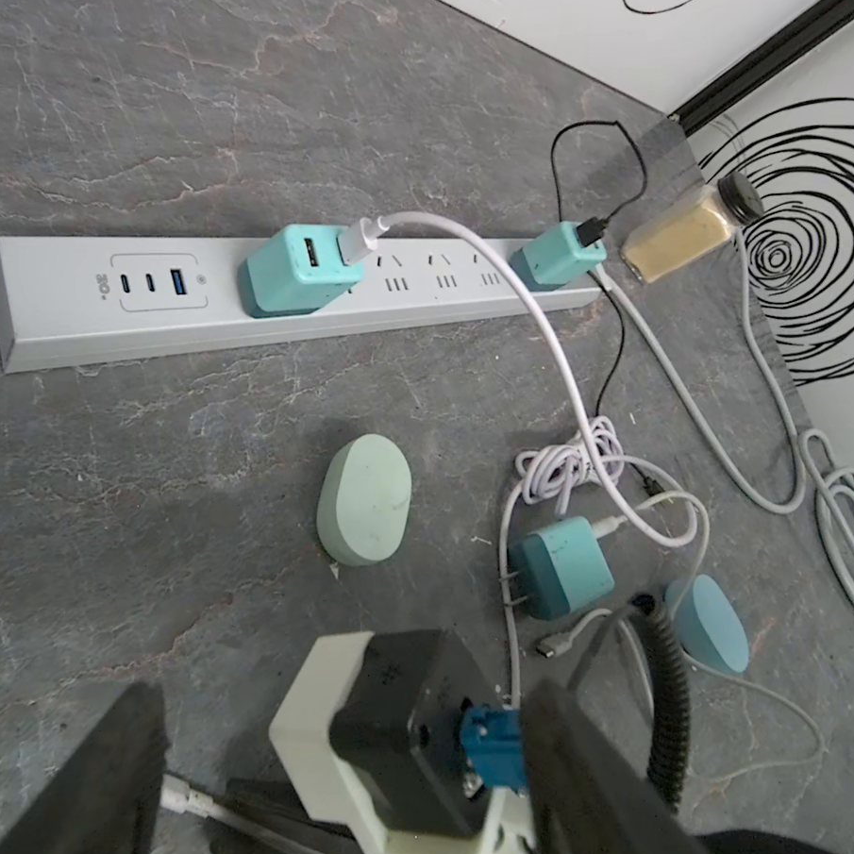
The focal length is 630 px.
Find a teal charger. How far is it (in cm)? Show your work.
Location: (298, 273)
Endpoints: (244, 301), (339, 247)
Size in pixels = sqrt((339 - 244)**2 + (301 - 247)**2) = 109 px
True size ~ 4.9 cm
Depth = focal length * true size / size in pixels = 630 * 4.9 / 109 = 28.3 cm
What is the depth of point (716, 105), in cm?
82.1
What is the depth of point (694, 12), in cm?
71.6
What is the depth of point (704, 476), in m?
0.518
